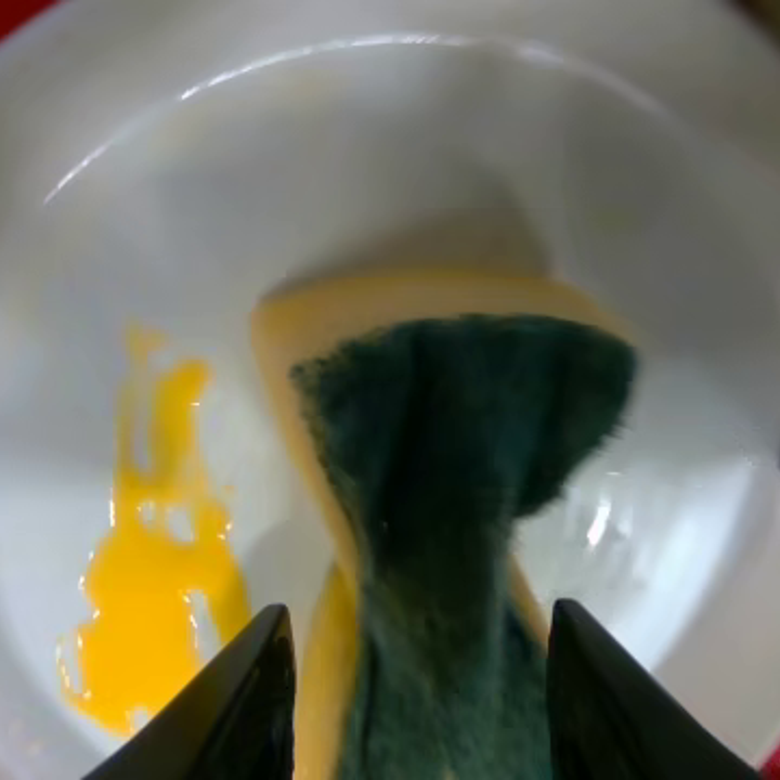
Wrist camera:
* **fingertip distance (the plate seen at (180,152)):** 7.9 cm
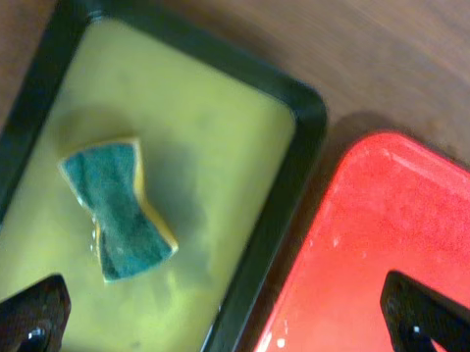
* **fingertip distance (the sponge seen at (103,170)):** 14.2 cm
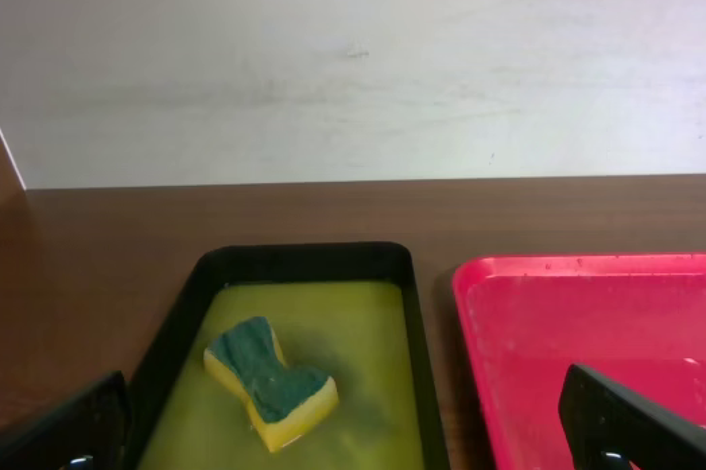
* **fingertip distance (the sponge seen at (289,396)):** 18.3 cm
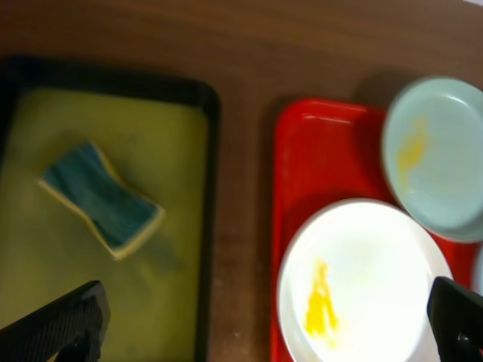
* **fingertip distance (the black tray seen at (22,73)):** 31.2 cm
